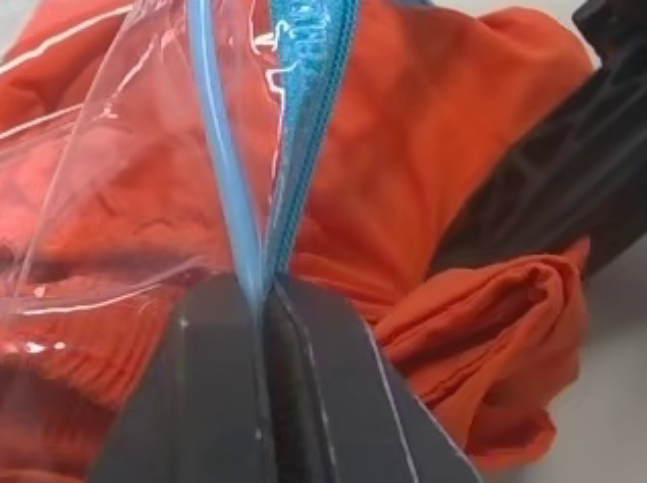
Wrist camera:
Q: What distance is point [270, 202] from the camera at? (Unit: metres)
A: 0.097
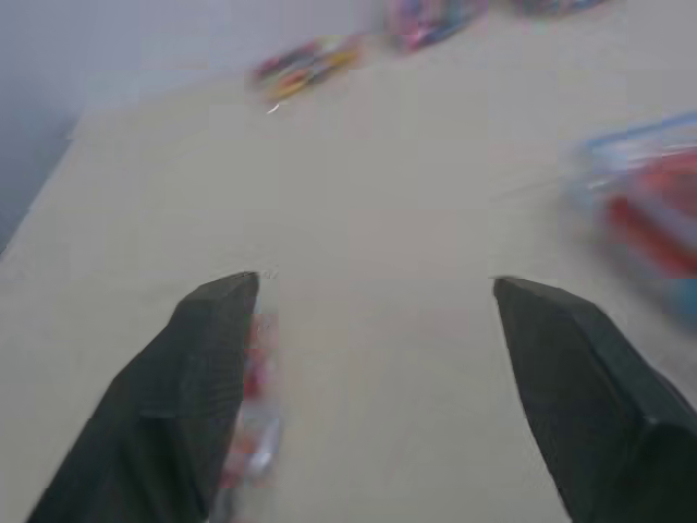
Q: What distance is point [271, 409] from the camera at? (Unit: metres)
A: 0.238
